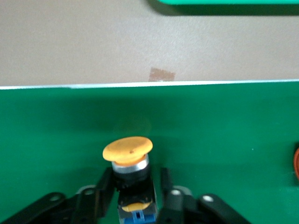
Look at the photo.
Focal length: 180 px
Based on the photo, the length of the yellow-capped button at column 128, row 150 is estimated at 1.5 inches.
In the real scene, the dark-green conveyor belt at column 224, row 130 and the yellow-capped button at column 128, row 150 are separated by 3.3 inches, point to point.
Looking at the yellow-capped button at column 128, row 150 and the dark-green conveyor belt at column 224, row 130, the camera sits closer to the yellow-capped button.
